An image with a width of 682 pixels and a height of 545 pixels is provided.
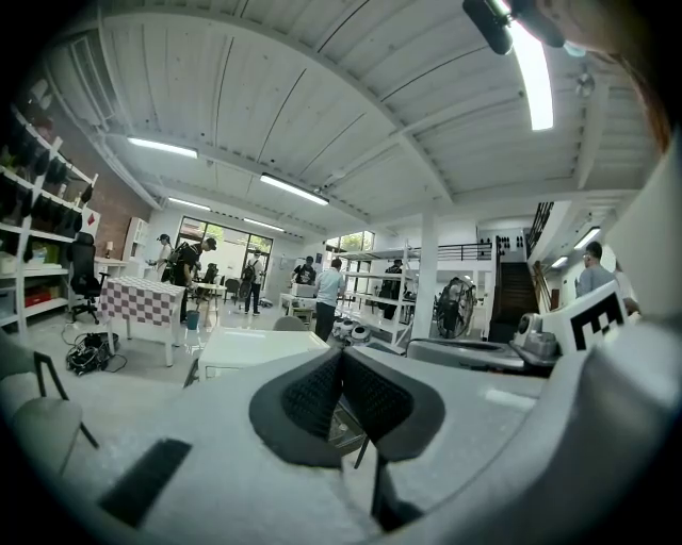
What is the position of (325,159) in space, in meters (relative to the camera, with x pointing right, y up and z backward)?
(-0.232, 1.648, -2.155)

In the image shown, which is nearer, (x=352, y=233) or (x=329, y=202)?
(x=329, y=202)

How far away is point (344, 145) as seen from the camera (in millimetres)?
1842

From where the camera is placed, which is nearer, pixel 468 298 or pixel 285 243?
pixel 468 298

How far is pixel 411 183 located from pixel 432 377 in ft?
9.740

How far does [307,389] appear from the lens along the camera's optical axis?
0.068m

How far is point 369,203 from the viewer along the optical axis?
3302 mm

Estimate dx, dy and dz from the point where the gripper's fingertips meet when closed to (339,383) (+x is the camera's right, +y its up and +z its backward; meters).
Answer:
(-0.009, -0.027, 0.013)

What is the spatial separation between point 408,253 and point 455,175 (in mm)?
1440

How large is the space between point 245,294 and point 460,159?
5.130 metres

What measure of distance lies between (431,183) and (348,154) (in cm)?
140.9

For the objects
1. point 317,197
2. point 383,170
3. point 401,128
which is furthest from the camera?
point 317,197

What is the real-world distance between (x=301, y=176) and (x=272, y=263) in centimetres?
314.5

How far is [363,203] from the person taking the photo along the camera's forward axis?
3330mm

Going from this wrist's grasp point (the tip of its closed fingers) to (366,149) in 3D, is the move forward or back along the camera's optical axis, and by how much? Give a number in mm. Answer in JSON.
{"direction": "forward", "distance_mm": 1753}

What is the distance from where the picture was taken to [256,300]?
387.1 cm

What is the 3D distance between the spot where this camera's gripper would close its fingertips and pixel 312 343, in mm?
534

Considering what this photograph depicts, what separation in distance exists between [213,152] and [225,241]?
3104mm

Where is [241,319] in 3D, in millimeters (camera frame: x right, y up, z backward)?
(-2223, -1172, -3163)

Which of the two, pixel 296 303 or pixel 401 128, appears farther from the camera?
pixel 296 303

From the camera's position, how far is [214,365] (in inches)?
12.01

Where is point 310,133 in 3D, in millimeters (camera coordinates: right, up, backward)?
(-387, 1721, -1684)

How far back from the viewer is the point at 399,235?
4618mm

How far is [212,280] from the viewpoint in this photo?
11.385 feet

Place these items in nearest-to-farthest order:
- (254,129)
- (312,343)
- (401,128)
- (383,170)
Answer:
(312,343) → (401,128) → (254,129) → (383,170)

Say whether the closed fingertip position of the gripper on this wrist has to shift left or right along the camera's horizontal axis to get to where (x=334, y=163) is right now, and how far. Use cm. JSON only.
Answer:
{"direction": "left", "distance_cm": 11.3}

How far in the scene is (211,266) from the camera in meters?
3.560
